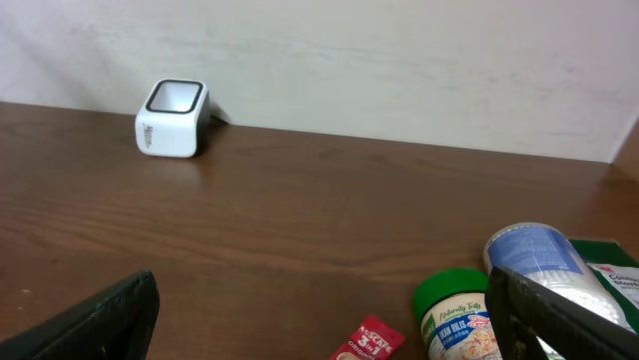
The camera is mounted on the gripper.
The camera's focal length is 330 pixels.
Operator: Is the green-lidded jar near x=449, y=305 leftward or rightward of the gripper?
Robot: Right.
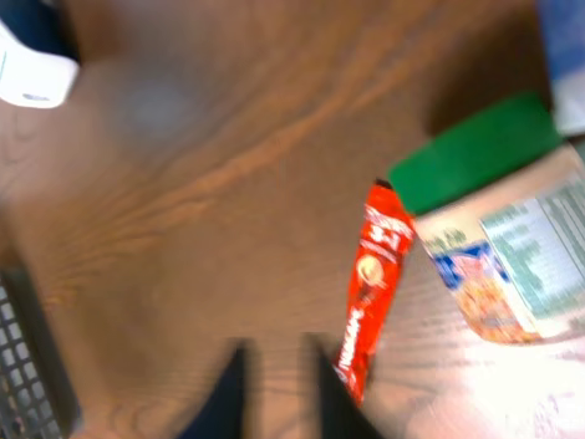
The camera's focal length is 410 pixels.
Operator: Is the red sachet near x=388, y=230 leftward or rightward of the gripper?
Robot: Right.
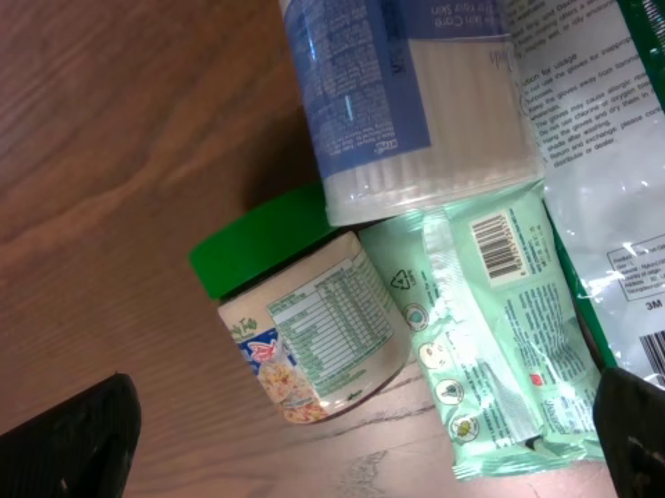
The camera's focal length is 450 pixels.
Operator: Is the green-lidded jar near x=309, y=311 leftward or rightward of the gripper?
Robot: Left.
